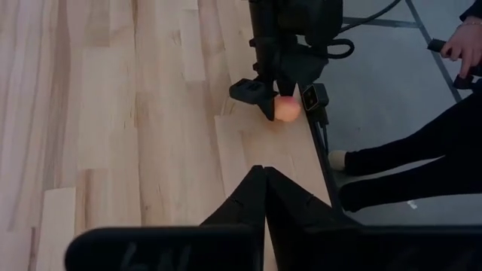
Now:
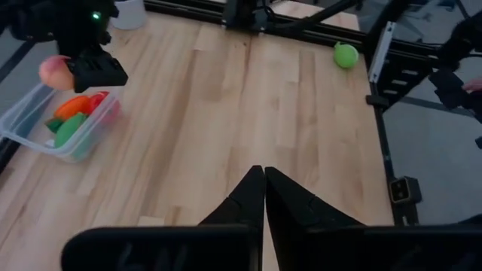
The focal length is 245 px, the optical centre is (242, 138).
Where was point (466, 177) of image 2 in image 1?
[381, 82]
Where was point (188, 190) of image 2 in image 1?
[96, 149]
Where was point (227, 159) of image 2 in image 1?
[134, 108]
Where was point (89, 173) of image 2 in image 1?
out of view
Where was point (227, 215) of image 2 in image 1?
on the gripper
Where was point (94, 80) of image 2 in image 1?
moved
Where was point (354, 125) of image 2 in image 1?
hidden
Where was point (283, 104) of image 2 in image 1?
[185, 36]
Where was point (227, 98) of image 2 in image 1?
[119, 41]
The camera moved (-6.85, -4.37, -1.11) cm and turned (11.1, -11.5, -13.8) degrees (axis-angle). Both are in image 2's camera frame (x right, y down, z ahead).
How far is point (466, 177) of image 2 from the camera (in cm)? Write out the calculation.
Same point in image 1: (381, 82)
Lens distortion: small
Without the rotation = (381, 82) rotated by (-11.1, 11.5, 13.8) degrees = (458, 171)
Shift in x = 458 - 466 = -8 px, too small to triangulate
Estimated depth ≈ 149.3 cm
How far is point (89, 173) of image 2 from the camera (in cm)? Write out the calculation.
Same point in image 1: out of view, so can't triangulate
Estimated depth ≈ 44.1 cm
